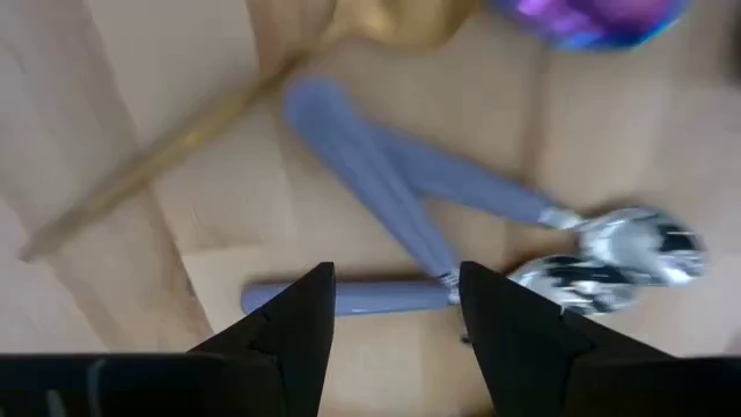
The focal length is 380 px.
[request] If I'm the end effector, what's the offset to the gold spoon at <232, 99> from my fingertips? [cm] Answer in a sentence.
[reply] Move 5.1 centimetres left, 4.8 centimetres up and 2.0 centimetres forward.
